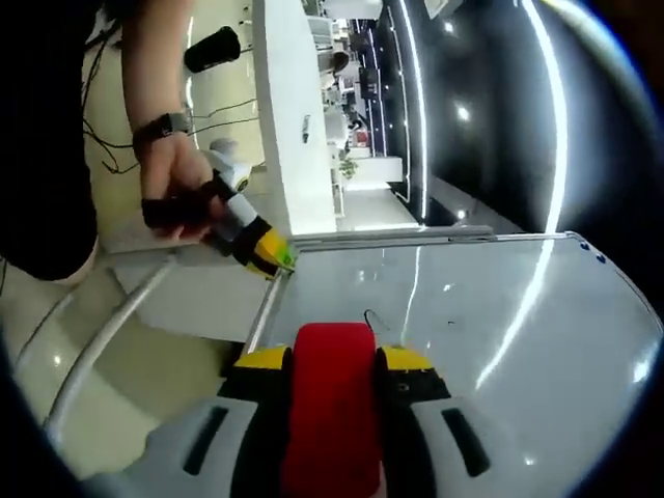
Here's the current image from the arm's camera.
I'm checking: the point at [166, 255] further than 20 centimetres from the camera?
yes
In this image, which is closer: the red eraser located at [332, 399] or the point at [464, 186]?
The red eraser located at [332, 399] is closest.
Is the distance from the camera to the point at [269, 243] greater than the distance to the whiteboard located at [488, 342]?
yes
